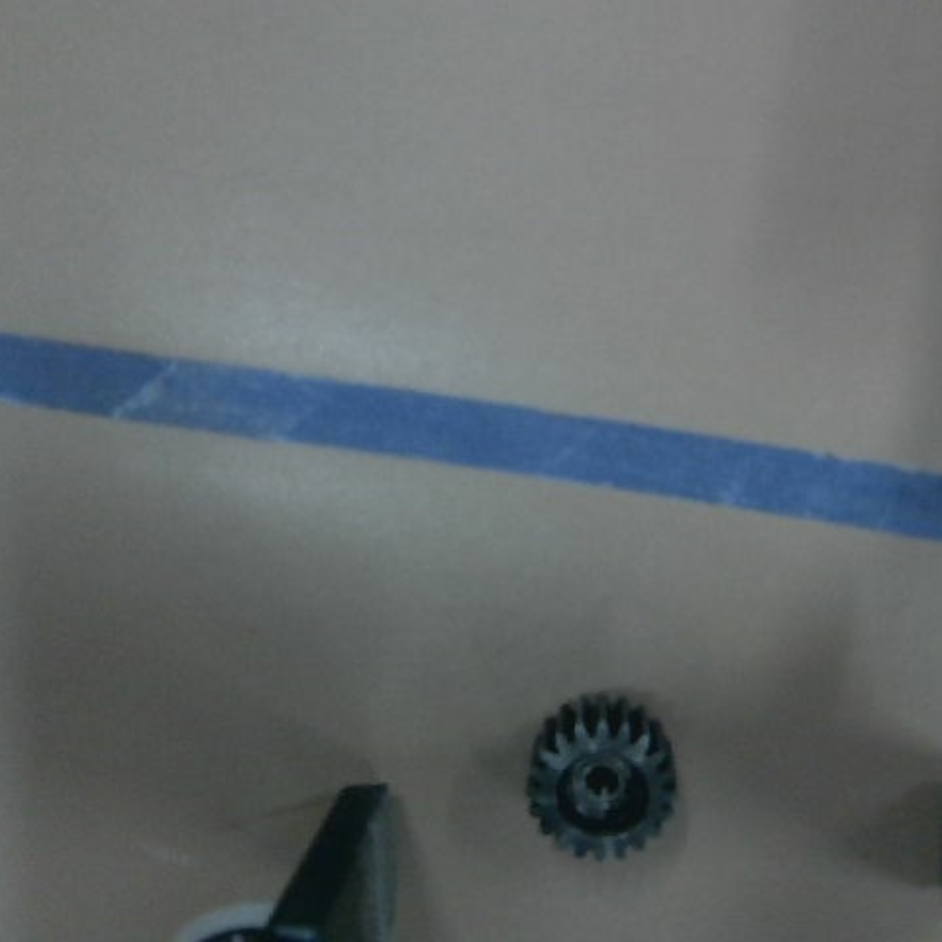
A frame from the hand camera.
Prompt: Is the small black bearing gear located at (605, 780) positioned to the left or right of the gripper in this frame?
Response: left

